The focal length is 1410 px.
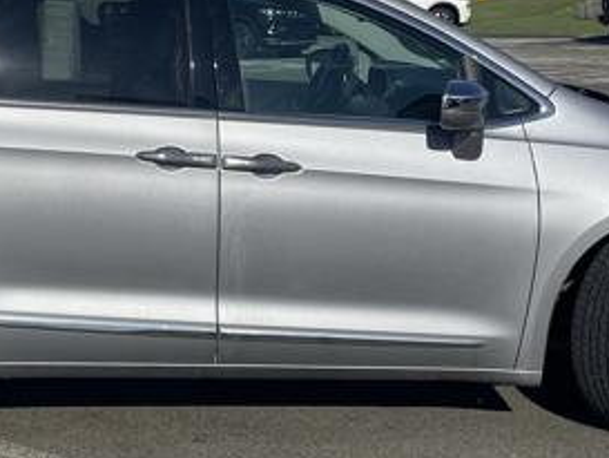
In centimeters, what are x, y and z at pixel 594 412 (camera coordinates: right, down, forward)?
(105, 67, 531)

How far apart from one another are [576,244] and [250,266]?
115 centimetres

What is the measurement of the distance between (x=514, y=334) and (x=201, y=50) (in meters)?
1.48

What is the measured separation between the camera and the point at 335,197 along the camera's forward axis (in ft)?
16.0

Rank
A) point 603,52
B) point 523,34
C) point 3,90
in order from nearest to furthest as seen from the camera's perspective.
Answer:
point 3,90 < point 603,52 < point 523,34

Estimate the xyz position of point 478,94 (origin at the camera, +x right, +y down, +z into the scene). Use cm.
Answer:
(58, -45, 482)

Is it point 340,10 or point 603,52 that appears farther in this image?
point 603,52

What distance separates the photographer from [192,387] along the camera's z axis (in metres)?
5.68

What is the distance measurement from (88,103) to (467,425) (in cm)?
186

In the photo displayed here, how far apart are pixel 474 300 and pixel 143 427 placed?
129 cm

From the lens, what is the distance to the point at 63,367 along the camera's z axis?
4923mm

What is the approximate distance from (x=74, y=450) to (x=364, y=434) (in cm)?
106

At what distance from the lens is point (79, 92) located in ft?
15.8

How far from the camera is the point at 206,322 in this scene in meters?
4.88

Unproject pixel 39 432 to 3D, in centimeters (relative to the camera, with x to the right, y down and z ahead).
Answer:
(-97, 74, 509)

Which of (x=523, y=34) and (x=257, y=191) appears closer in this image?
(x=257, y=191)

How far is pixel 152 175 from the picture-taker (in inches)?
188

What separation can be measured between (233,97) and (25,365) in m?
1.18

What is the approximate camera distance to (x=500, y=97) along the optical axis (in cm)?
513

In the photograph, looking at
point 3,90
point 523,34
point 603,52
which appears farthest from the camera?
point 523,34

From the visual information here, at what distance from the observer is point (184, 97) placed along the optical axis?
4.85 meters

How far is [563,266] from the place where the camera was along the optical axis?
200 inches
